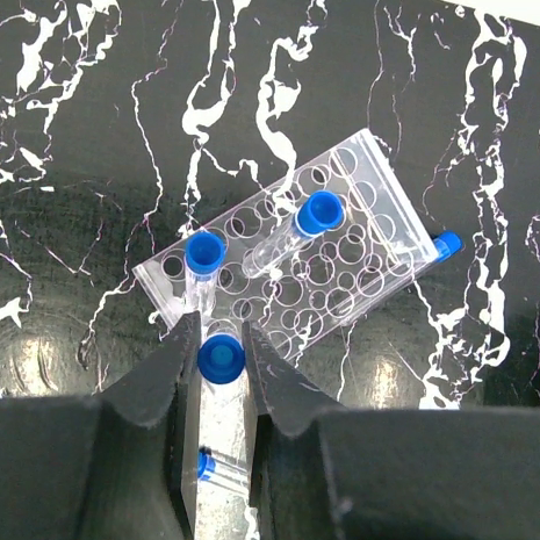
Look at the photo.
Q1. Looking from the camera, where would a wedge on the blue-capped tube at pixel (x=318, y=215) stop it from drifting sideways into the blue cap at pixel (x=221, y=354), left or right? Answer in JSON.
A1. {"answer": "left"}

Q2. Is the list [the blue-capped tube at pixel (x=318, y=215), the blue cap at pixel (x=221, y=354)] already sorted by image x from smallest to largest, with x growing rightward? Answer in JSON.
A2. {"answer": "no"}

